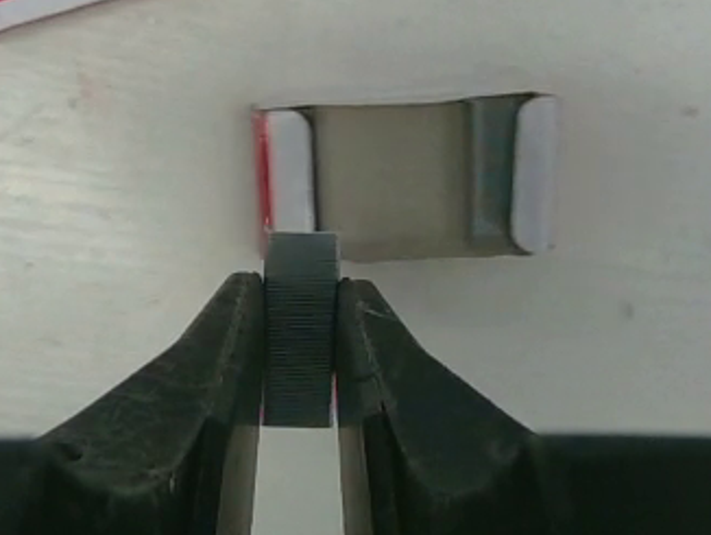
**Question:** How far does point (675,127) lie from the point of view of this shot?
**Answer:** 214 millimeters.

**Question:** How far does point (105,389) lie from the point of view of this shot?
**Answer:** 220 millimeters.

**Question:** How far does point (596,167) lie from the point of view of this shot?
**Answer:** 215 millimeters.

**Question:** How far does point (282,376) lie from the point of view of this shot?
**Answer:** 142 millimeters.

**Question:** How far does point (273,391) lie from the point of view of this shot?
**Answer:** 143 millimeters.

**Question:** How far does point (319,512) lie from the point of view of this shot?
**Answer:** 238 millimeters.

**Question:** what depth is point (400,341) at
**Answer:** 112 millimeters.

